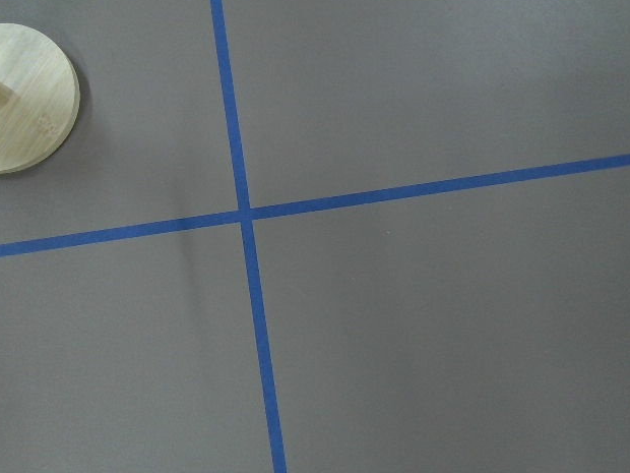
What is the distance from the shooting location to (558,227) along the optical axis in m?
0.403

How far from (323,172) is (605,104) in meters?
0.256

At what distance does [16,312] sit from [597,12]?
0.563 meters

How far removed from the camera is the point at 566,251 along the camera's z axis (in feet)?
1.317

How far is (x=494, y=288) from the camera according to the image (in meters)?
0.396

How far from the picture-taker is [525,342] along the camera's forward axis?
1.288ft

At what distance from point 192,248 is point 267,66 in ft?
0.553

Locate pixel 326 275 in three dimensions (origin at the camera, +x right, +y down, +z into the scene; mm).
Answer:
(10, 32, 392)

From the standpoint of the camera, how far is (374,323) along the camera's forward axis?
15.34 inches

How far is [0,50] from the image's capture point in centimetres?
39.1

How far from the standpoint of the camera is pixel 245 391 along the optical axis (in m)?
0.380

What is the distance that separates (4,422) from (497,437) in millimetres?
395

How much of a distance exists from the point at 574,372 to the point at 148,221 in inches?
14.77

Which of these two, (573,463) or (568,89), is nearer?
(573,463)

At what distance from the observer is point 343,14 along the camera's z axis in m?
0.416

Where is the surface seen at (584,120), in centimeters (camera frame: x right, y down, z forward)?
(23.6, -10.2, 41.4)

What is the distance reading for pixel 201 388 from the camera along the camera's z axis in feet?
1.245

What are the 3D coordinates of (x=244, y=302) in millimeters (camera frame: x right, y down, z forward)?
(-58, 54, 388)

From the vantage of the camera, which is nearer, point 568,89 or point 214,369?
point 214,369

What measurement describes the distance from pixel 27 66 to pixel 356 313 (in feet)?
1.113
